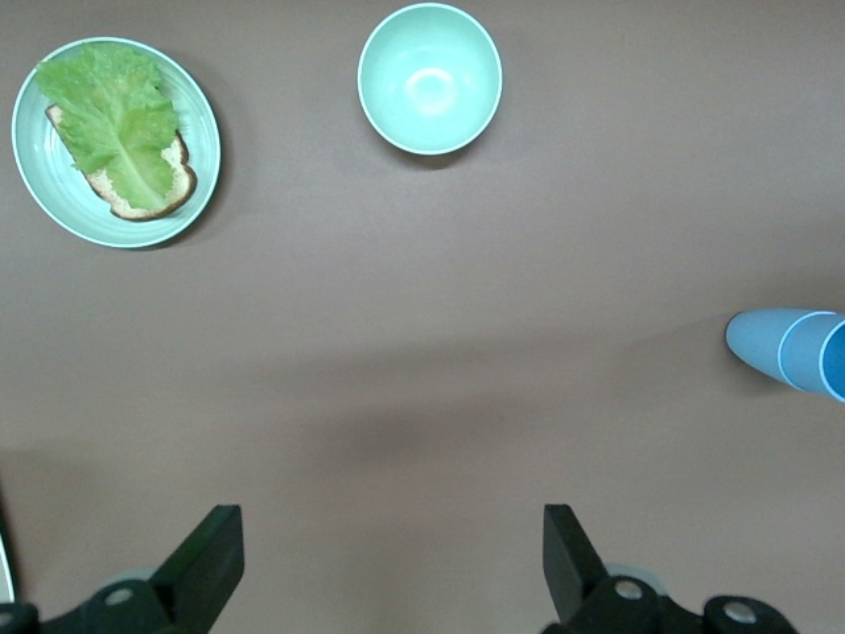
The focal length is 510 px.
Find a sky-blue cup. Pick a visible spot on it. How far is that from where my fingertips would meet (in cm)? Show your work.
Where the fingertips would meet: at (394, 516), depth ≈ 16.4 cm
Sky-blue cup: at (758, 333), depth ≈ 51.4 cm
Forward = object depth − fingertip depth = 51.4 − 16.4 = 35.0 cm
Right of the fingertips ≈ 34.7 cm
Down from the fingertips ≈ -5.1 cm
Distance = √(forward² + right² + down²) = √(35.0² + 34.7² + (-5.1)²) = 49.5 cm
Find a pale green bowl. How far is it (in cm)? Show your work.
Location: (429, 66)
Edges: (358, 78), (501, 78)
Apparent size = 501 − 358 = 143 px
Actual size ≈ 13.5 cm
Distance from the camera = focal length × actual size ÷ apparent size = 510 × 13.5 ÷ 143 = 48.1 cm
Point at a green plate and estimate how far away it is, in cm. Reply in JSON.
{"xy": [60, 188], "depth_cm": 51.7}
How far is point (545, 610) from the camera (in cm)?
61.8
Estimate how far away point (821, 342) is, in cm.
44.0
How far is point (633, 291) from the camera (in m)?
0.560
